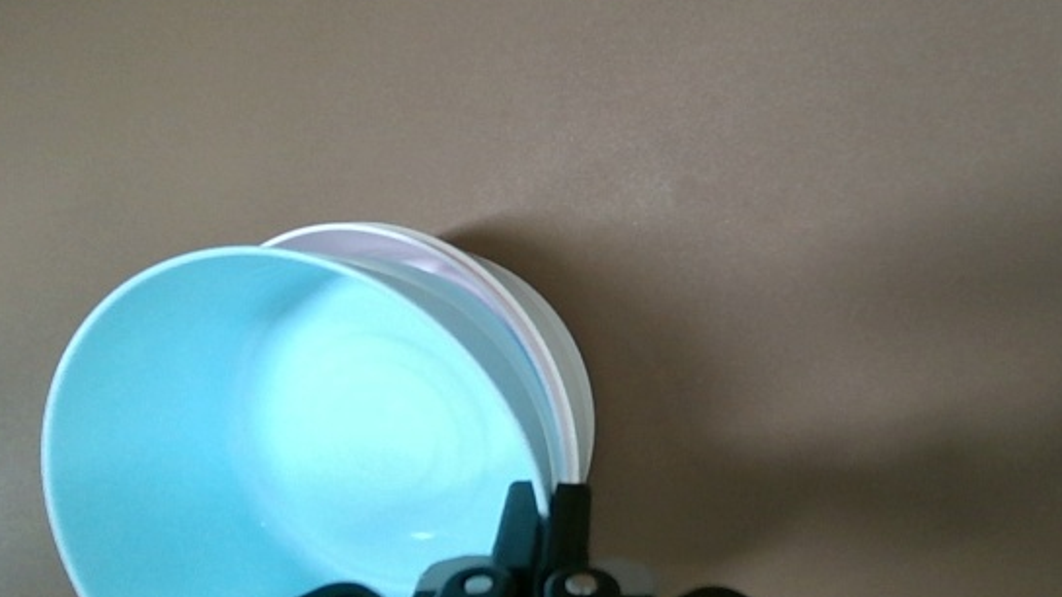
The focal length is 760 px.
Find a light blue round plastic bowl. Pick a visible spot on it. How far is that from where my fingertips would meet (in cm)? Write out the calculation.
Where the fingertips would meet: pixel (553, 529), depth ~ 16.4 cm
Light blue round plastic bowl: pixel (275, 426), depth ~ 19.8 cm
Forward = object depth - fingertip depth = 19.8 - 16.4 = 3.4 cm
Right of the fingertips ~ -7.5 cm
Down from the fingertips ~ -1.5 cm
Straight-line distance = sqrt(forward**2 + right**2 + down**2) = sqrt(3.4**2 + (-7.5)**2 + (-1.5)**2) = 8.4 cm
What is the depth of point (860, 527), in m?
0.204
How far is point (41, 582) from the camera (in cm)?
31.2
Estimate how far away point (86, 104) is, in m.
0.295
